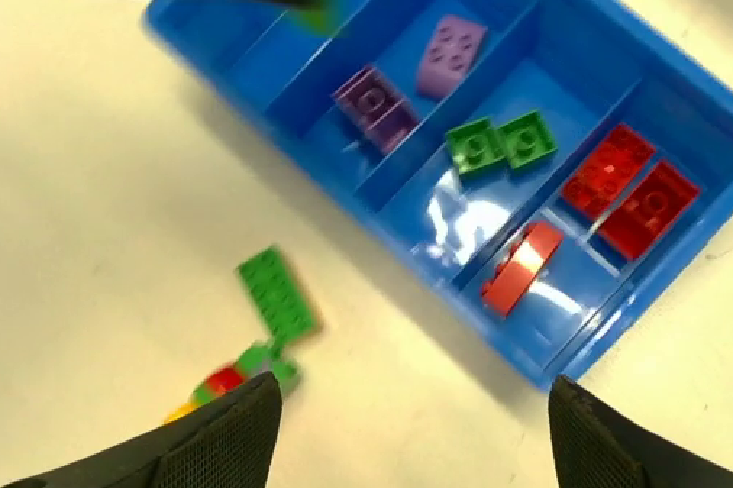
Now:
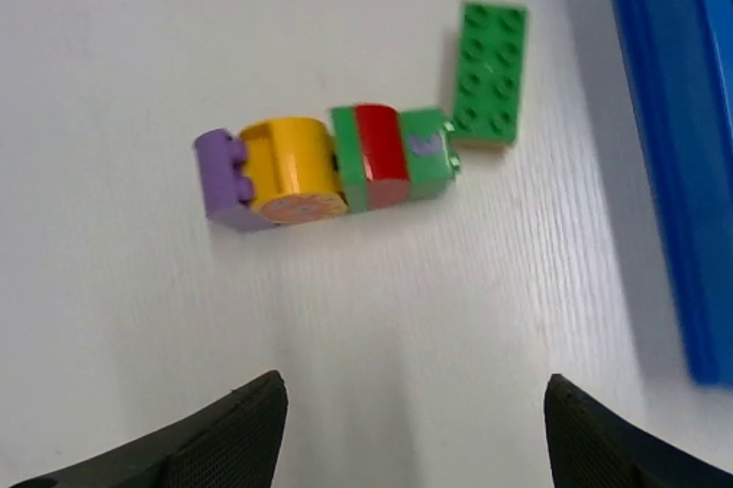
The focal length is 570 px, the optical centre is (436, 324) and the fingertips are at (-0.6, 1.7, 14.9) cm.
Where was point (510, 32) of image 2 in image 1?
[272, 265]
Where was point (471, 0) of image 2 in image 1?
[239, 265]
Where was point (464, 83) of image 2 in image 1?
[264, 315]
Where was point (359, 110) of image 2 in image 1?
[210, 381]
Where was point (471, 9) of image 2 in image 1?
[242, 270]
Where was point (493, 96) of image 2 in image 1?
[285, 309]
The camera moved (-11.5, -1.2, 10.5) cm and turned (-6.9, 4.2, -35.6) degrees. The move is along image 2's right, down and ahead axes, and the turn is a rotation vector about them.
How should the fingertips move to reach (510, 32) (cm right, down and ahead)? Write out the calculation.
In image 1: (272, 265)
Lens distortion: small
With the camera's turn undone = (272, 265) rotated by (6.9, -4.2, 35.6) degrees = (313, 94)
Disparity in x = 313 - 510 = -197 px
Pixels from centre = 313 - 436 = -123 px
Depth = (focal length * move right - pixels from centre * move ahead) / disparity = (570 * (-11.5) - (-123) * 10.5) / (-197) = (-6555 - (-1291.5)) / (-197) = -5263.5 / (-197) = 26.7 cm
Right of the camera ~ 3.5 cm
Down from the camera ~ -13.8 cm
Offset = (right, down, depth) - fingertips = (3.5, -13.8, 26.7) - (-0.6, 1.7, 14.9) = (4.1, -15.5, 11.8) cm
Between the fingers? no
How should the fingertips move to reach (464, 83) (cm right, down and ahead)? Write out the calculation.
In image 1: (264, 315)
Lens distortion: small
With the camera's turn undone = (264, 315) rotated by (6.9, -4.2, 35.6) degrees = (277, 133)
Disparity in x = 277 - 464 = -187 px
Pixels from centre = 277 - 436 = -159 px
Depth = (focal length * move right - pixels from centre * move ahead) / disparity = (570 * (-11.5) - (-159) * 10.5) / (-187) = (-6555 - (-1669.5)) / (-187) = -4885.5 / (-187) = 26.1 cm
Right of the camera = (x - centre x) * depth / focal length = (464 - 436) * 26.1 / 570 = 1.3 cm
Down from the camera = (y - centre y) * depth / focal length = (83 - 324) * 26.1 / 570 = -11.0 cm
Offset = (right, down, depth) - fingertips = (1.3, -11.0, 26.1) - (-0.6, 1.7, 14.9) = (1.9, -12.7, 11.2) cm
Between the fingers? no
